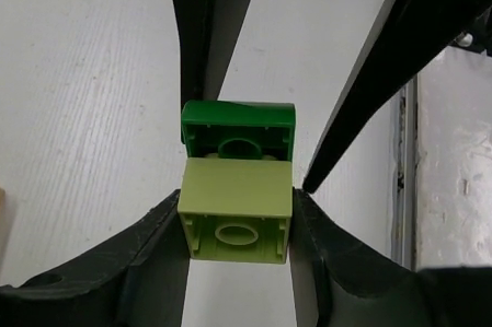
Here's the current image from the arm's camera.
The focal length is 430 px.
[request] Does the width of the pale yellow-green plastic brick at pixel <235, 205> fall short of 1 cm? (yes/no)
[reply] no
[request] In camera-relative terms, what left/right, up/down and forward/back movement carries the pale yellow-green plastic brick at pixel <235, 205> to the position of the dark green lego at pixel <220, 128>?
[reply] 0.4 cm left; 2.2 cm up; 0.5 cm forward
